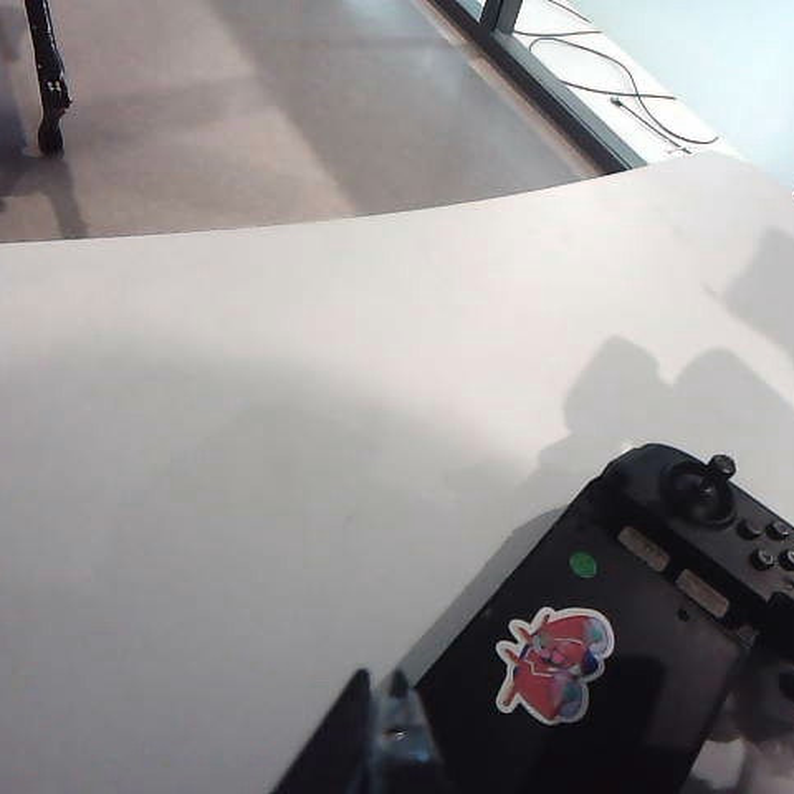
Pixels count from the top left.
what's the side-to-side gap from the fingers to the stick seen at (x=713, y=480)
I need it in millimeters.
right by 115 mm
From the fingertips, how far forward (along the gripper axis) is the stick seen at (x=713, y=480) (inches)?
7.4 in
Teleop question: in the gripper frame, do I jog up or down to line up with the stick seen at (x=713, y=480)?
down
